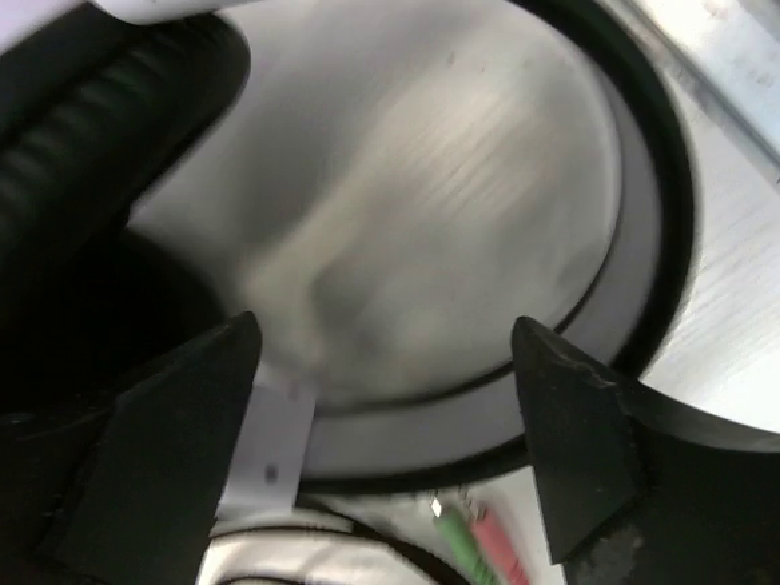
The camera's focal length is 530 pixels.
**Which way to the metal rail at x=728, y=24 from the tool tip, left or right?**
right

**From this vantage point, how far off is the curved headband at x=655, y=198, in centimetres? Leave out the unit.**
13.8

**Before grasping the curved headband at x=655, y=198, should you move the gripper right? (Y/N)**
Y

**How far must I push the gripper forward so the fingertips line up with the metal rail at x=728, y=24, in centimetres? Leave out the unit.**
5.8

